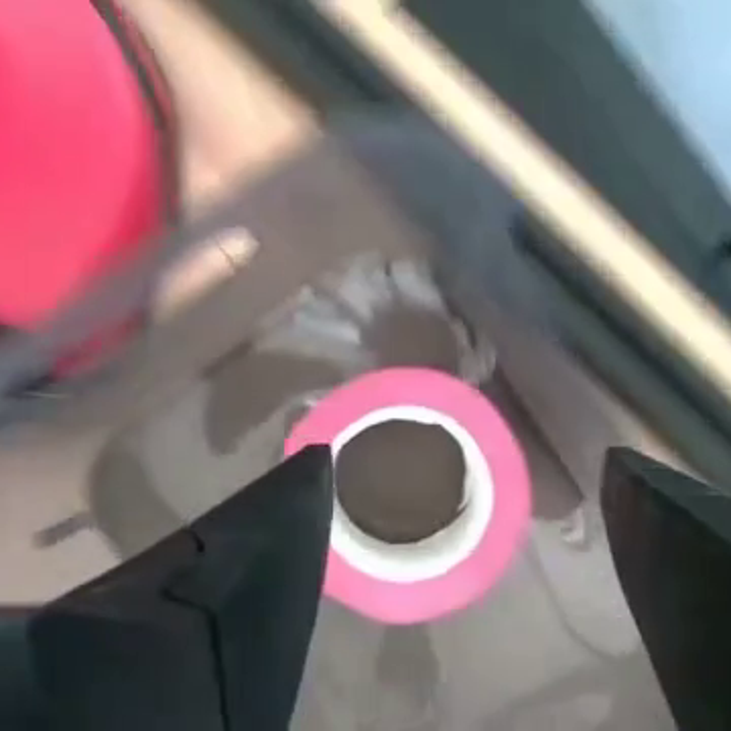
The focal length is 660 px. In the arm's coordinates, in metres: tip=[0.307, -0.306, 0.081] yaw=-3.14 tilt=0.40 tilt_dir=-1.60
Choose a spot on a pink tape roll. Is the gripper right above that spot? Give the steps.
Pink tape roll: at (411, 488)
Spot straight below the gripper: (450, 444)
Offset right in the picture: about -0.010 m
Offset up in the picture: about -0.013 m
Picture right, in the arm's axes = (cos(yaw), sin(yaw)) = (cos(-3.14), sin(-3.14)) = (-1.000, -0.002)
Picture up, in the arm's axes = (-sin(yaw), cos(yaw)) = (0.002, -1.000)
Move = offset right * picture right + offset up * picture up = -0.010 * (-1.000, -0.002) + (-0.013) * (0.002, -1.000) = (0.010, 0.013) m
Goal = tip + move = (0.307, -0.306) + (0.010, 0.013) = (0.317, -0.293) m
Length of the move = sqrt(0.010^2 + 0.013^2) = 0.016 m
Lined up (within 0.02 m)? 0.016 < 0.02, so yes
